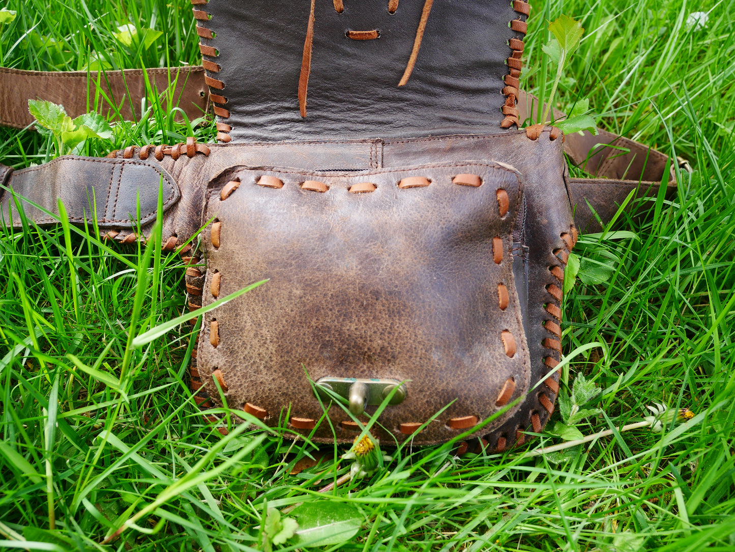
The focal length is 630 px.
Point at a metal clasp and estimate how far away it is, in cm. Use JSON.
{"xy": [361, 391], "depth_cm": 26.7}
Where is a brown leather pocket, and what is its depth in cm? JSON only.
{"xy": [368, 294], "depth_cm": 27.3}
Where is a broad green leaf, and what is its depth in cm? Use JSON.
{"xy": [326, 523], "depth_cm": 26.1}
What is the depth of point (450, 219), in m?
0.27
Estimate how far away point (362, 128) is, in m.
0.34
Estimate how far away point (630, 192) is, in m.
0.36
